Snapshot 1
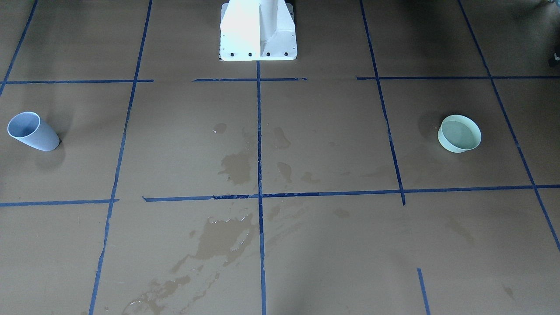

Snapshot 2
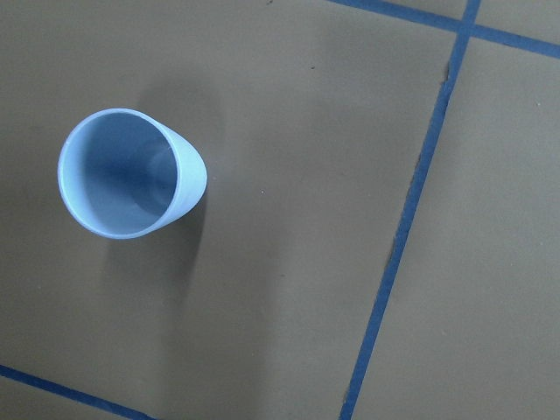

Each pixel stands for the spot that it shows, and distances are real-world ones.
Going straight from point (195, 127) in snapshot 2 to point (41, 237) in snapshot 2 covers 171 millimeters.
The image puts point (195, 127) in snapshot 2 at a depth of 344 millimeters.
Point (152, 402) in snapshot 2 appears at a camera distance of 362 millimeters.
